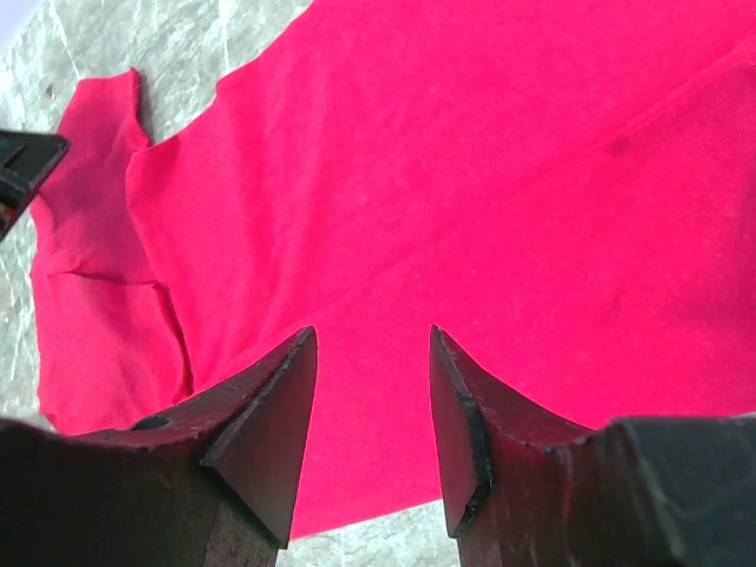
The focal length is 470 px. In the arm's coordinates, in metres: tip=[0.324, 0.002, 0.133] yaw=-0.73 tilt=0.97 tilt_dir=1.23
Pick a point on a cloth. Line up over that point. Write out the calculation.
Cloth: pixel (515, 174)
Where the gripper would land: (488, 313)
Offset right in the picture ≈ 0.015 m
Offset up in the picture ≈ 0.074 m
Picture right, in the arm's axes = (cos(yaw), sin(yaw)) = (cos(-0.73), sin(-0.73)) = (0.745, -0.667)
Picture up, in the arm's axes = (-sin(yaw), cos(yaw)) = (0.667, 0.745)
Move = offset right × picture right + offset up × picture up = 0.015 × (0.745, -0.667) + 0.074 × (0.667, 0.745) = (0.061, 0.045) m
Goal = tip + move = (0.324, 0.002) + (0.061, 0.045) = (0.385, 0.047) m
Distance to move = √(0.061² + 0.045²) = 0.076 m
Lined up to begin with (within 0.02 m)? 0.076 ≥ 0.02, so no
